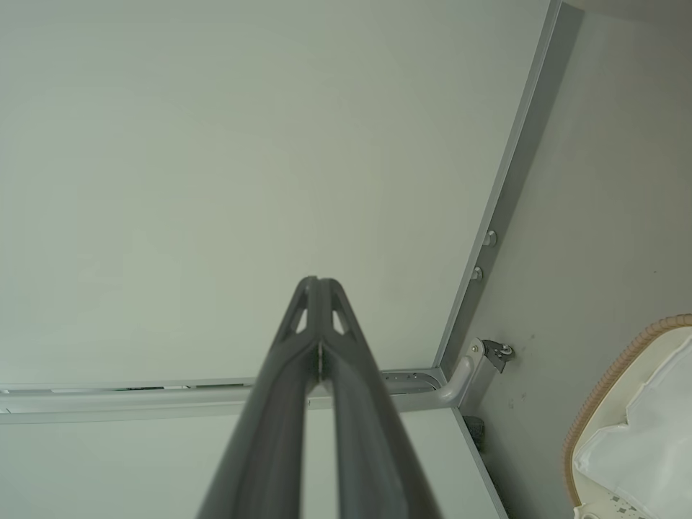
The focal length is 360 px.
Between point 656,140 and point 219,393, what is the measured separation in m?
0.903

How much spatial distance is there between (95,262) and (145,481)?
1.414ft

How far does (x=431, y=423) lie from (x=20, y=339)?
0.944 m

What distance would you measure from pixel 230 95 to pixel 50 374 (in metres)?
0.798

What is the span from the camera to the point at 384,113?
597 millimetres

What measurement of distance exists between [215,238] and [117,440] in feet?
1.549

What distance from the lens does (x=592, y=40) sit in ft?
1.864

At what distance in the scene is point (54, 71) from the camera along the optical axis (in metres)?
0.461

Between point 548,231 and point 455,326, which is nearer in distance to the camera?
point 548,231

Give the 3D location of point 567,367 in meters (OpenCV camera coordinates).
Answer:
(0.376, 0.184, 0.637)

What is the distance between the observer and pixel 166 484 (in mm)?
629

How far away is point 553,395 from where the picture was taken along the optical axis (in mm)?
670

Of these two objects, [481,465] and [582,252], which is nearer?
[582,252]

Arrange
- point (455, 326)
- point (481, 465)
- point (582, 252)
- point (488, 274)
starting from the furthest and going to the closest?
point (455, 326) → point (488, 274) → point (481, 465) → point (582, 252)

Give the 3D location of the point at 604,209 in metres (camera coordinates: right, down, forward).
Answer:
(0.387, -0.076, 0.565)

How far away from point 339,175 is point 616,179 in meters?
0.416

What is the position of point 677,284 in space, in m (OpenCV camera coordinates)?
(0.407, 0.031, 0.464)

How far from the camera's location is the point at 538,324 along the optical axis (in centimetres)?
70.5

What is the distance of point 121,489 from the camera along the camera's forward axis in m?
0.607

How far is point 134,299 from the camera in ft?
2.294

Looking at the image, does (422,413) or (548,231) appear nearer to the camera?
(548,231)

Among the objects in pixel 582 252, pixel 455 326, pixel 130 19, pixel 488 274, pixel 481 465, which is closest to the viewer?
pixel 130 19

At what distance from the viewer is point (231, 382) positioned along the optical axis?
0.877 meters
